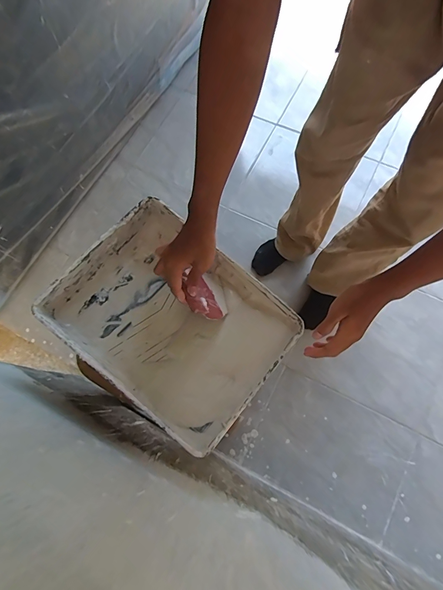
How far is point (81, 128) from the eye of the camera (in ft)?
3.153

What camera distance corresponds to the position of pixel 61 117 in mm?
866

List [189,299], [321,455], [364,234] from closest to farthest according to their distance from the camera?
[189,299]
[364,234]
[321,455]

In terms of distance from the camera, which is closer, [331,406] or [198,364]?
[198,364]

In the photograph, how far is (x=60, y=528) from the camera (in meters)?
0.260

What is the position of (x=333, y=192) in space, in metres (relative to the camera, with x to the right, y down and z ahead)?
(0.273, -0.249, 0.825)

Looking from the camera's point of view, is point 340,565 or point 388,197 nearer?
point 340,565

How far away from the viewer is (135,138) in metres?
1.268

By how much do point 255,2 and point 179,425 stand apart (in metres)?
0.534

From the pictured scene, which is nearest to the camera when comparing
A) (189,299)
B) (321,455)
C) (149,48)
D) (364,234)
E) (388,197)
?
(189,299)

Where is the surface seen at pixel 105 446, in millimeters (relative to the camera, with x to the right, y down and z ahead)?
(-166, 218, 487)

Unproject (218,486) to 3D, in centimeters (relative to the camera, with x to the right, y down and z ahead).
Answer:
(-0.5, 34.6, 61.2)

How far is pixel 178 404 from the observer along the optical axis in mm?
539

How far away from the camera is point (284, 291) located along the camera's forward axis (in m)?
1.071

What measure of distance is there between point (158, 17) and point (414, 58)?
832 mm

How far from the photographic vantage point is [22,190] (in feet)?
2.909

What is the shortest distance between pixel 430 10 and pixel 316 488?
999mm

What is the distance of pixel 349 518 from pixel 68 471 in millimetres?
811

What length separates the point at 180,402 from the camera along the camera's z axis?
21.31 inches

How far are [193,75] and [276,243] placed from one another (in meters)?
0.787

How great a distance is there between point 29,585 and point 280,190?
1.139 meters

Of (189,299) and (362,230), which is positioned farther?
(362,230)

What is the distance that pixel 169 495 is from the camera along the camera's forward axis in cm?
44.5
